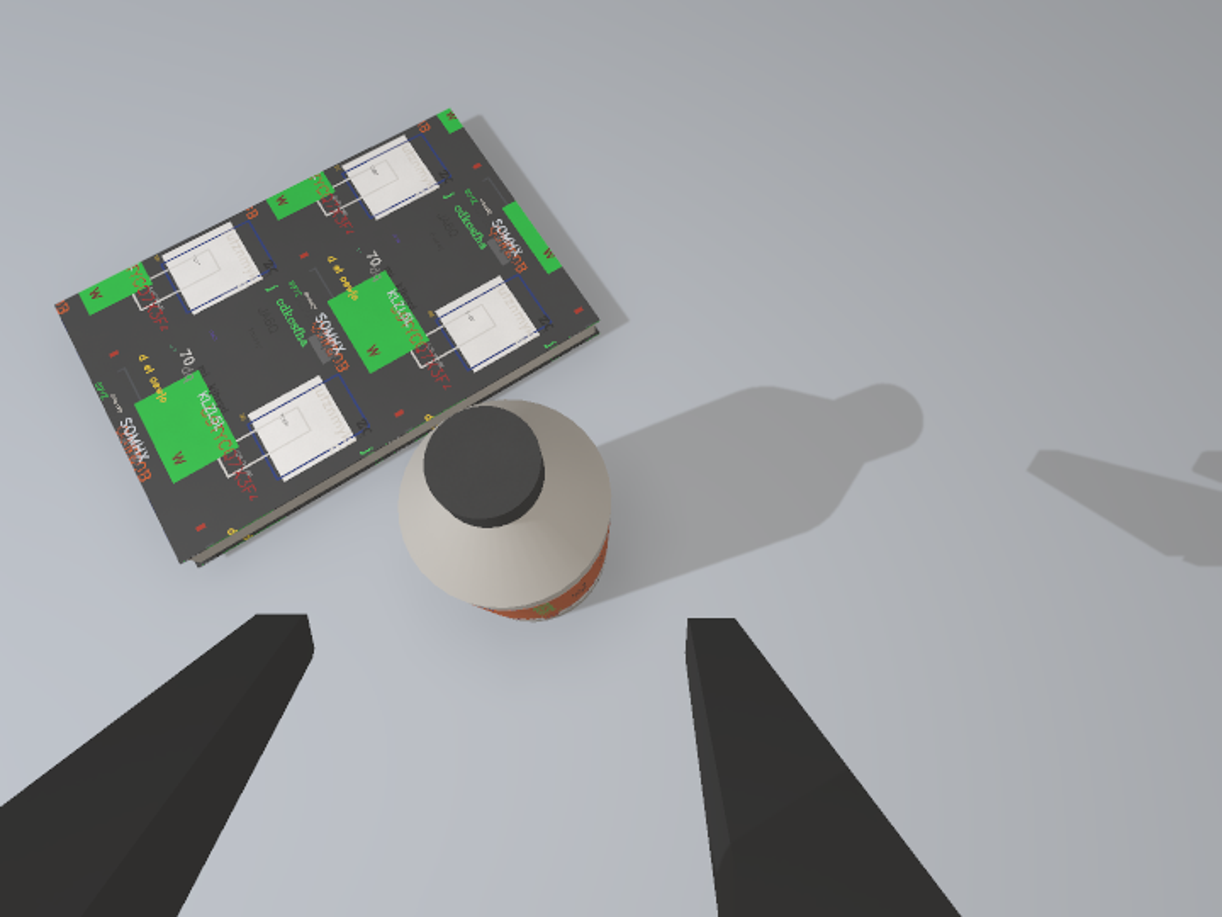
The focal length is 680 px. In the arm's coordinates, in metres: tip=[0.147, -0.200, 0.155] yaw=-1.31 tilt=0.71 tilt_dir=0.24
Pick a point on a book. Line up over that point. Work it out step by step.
Book: pixel (321, 333)
Spot straight below the gripper: (563, 645)
Error right in the picture ~ -0.119 m
Error up in the picture ~ 0.144 m
Picture right, in the arm's axes = (cos(yaw), sin(yaw)) = (cos(-1.31), sin(-1.31)) = (0.258, -0.966)
Picture up, in the arm's axes = (-sin(yaw), cos(yaw)) = (0.966, 0.258)
Move = error right * picture right + error up * picture up = -0.119 * (0.258, -0.966) + 0.144 * (0.966, 0.258) = (0.108, 0.152) m
New position = tip + move = (0.147, -0.200) + (0.108, 0.152) = (0.255, -0.048) m
Length of the move = sqrt(0.108**2 + 0.152**2) = 0.186 m
Lined up already (within 0.02 m)? 0.186 >= 0.02, so no
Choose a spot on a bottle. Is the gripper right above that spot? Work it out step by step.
Bottle: pixel (498, 489)
Spot straight below the gripper: (563, 645)
Error right in the picture ~ -0.011 m
Error up in the picture ~ 0.037 m
Picture right, in the arm's axes = (cos(yaw), sin(yaw)) = (cos(-1.31), sin(-1.31)) = (0.258, -0.966)
Picture up, in the arm's axes = (-sin(yaw), cos(yaw)) = (0.966, 0.258)
Move = error right * picture right + error up * picture up = -0.011 * (0.258, -0.966) + 0.037 * (0.966, 0.258) = (0.033, 0.020) m
New position = tip + move = (0.147, -0.200) + (0.033, 0.020) = (0.180, -0.180) m
Length of the move = sqrt(0.033**2 + 0.020**2) = 0.039 m
Lined up (within 0.02 m)? 0.039 >= 0.02, so no
